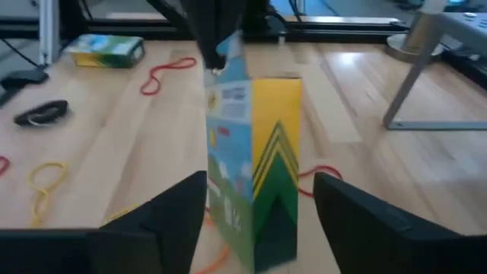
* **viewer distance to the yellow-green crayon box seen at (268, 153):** 10.5 centimeters
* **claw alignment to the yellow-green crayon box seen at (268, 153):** right: 0.1 centimeters, up: 1.3 centimeters
